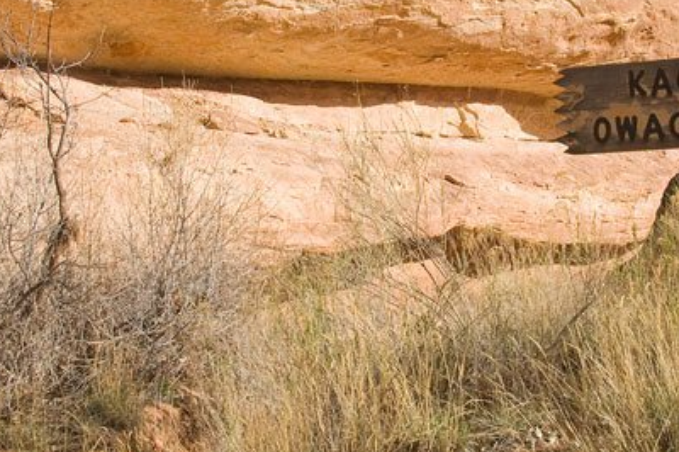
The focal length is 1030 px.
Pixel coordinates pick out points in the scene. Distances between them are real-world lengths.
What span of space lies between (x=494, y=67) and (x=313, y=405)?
6.94m

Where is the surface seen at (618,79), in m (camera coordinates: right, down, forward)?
(0.84, -0.44, 3.03)

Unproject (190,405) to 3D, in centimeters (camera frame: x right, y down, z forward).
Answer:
(-66, 80, 470)

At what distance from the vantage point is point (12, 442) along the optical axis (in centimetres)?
430

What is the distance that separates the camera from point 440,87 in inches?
405

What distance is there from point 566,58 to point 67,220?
648 centimetres

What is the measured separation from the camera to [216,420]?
381 cm

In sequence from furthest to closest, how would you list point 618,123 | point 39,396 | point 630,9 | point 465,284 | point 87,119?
point 630,9, point 87,119, point 465,284, point 39,396, point 618,123

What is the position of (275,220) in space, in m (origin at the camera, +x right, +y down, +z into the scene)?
(-0.45, -0.05, 7.46)

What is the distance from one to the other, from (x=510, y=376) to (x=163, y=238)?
75.9 inches

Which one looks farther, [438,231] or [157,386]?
[438,231]

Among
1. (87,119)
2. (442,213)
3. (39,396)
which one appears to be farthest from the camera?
(87,119)

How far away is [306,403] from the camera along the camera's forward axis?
3560 millimetres

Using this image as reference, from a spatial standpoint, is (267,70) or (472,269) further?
(267,70)

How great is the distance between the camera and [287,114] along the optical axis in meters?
9.51

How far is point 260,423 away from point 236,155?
5106 mm

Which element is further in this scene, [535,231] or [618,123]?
[535,231]

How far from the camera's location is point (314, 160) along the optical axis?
872cm

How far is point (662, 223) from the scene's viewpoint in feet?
20.9

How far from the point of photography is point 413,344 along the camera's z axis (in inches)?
173

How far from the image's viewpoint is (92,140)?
26.0ft

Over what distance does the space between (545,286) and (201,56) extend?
510 cm

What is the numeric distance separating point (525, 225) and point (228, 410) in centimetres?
508
